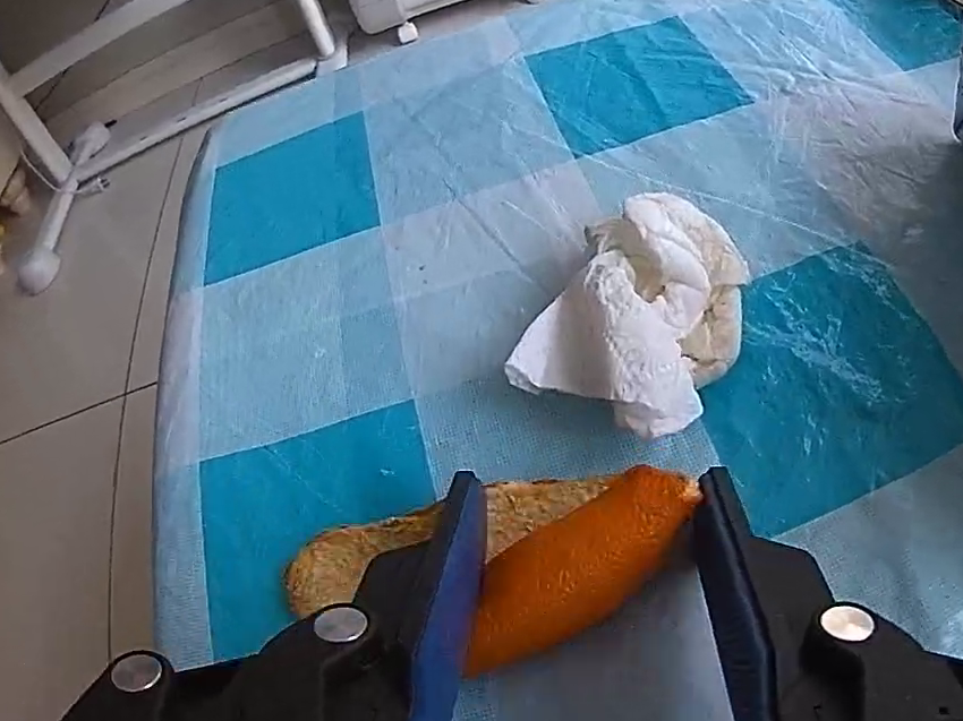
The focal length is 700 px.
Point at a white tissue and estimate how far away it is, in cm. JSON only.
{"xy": [646, 324], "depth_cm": 13.1}
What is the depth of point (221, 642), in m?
0.118
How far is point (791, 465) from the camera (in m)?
0.129
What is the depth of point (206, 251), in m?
0.187
